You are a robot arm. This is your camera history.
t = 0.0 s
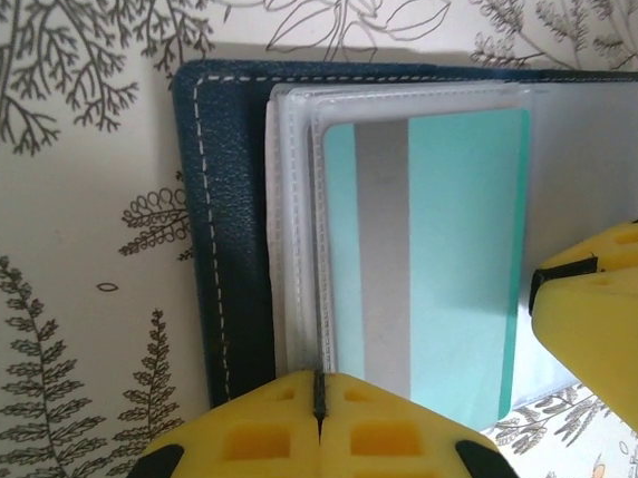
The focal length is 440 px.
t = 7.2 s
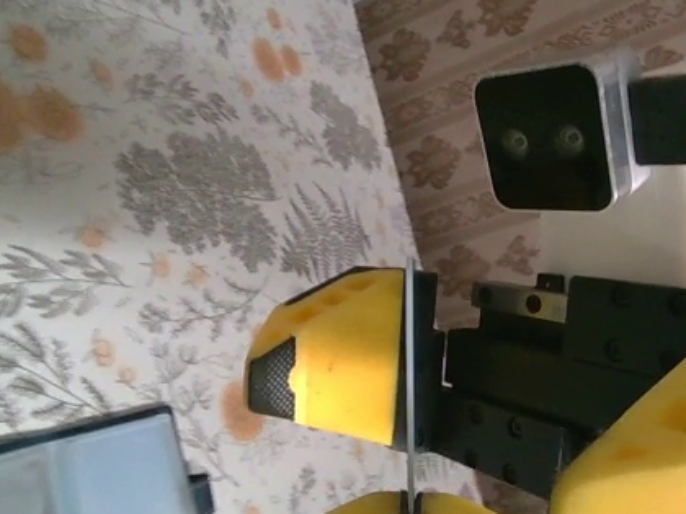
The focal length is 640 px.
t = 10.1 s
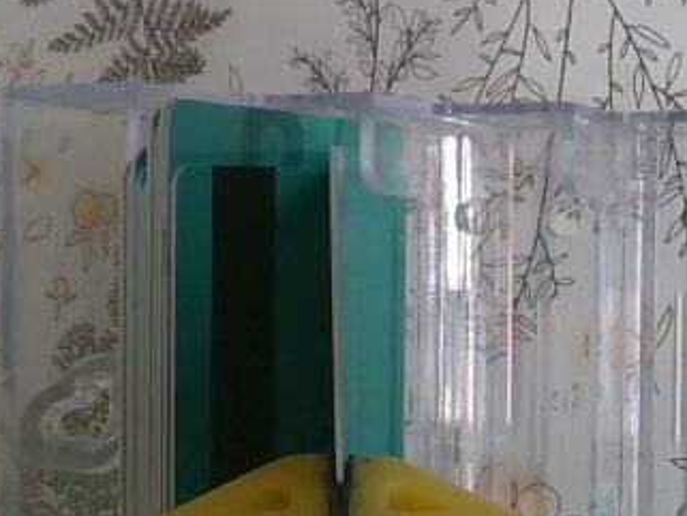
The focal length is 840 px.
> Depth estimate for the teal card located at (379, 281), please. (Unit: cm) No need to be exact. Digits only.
12
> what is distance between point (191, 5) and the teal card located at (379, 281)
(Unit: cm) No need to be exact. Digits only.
13
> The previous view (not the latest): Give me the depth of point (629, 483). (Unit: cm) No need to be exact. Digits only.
9
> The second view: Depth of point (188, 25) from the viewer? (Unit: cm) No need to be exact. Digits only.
48
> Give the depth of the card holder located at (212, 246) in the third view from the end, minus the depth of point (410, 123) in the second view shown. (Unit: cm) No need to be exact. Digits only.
-72
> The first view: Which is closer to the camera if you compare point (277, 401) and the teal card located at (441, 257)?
point (277, 401)
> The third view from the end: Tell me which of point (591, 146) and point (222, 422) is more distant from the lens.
point (591, 146)
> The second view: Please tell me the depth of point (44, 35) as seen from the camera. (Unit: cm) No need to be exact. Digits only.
37
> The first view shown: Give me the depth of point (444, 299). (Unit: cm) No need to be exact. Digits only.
11
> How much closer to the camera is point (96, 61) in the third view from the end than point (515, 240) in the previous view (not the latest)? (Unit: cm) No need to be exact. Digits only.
66
